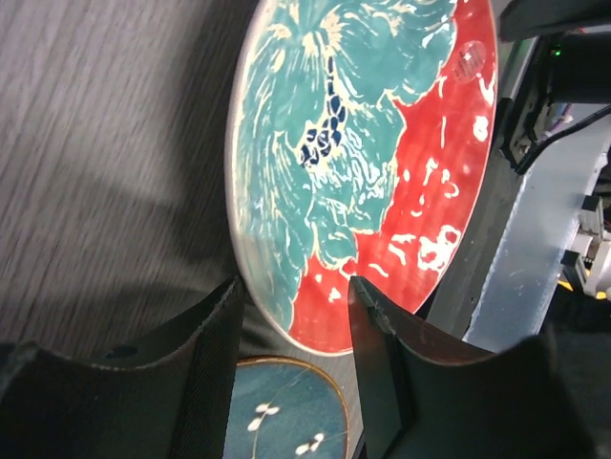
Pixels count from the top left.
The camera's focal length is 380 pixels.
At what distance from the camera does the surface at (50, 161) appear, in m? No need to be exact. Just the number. 0.11
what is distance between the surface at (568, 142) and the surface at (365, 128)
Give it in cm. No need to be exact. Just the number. 48
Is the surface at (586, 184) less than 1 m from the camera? yes
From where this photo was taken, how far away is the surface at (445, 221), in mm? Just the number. 259
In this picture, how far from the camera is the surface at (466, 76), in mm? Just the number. 231
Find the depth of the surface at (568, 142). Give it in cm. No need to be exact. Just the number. 52
